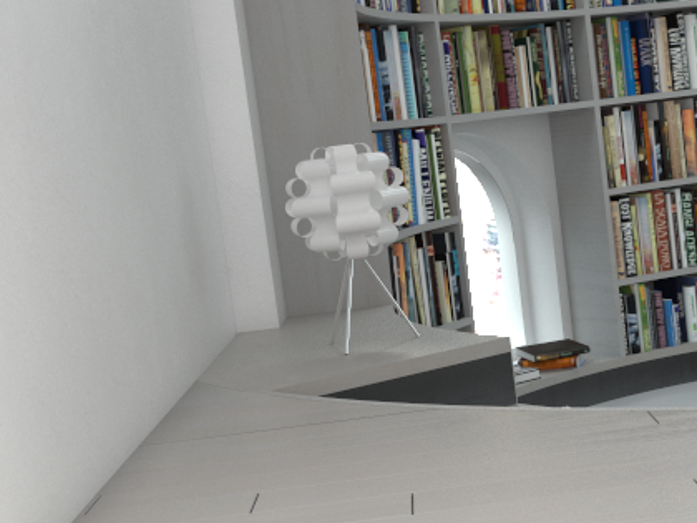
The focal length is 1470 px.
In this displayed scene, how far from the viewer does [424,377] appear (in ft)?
11.6

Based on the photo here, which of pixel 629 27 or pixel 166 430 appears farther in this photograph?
pixel 629 27

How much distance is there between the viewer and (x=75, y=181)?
265cm

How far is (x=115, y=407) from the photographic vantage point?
2715mm

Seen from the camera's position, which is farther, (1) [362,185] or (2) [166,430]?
(1) [362,185]

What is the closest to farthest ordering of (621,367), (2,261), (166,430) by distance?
(2,261) → (166,430) → (621,367)

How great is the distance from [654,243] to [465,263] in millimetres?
1158

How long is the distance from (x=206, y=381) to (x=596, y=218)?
10.1 feet

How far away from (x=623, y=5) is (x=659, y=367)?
1568 mm

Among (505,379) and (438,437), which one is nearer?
(438,437)

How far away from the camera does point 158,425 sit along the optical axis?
306 cm

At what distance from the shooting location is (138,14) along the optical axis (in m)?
3.54

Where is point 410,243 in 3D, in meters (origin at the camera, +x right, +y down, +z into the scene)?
(0.23, -0.07, 5.37)

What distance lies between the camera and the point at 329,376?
343cm

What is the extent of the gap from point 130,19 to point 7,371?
151 centimetres

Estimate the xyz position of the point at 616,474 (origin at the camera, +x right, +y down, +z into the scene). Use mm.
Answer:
(393, 311, 2122)

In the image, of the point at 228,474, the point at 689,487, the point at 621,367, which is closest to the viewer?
the point at 689,487

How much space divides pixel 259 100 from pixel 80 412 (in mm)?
2416

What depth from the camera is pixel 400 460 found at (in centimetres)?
241

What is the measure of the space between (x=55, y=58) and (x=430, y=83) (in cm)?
312

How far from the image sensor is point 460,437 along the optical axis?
254 centimetres

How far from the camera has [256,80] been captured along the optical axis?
4.74 metres

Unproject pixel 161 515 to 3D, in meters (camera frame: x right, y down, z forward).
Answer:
(-0.28, 0.39, 2.26)
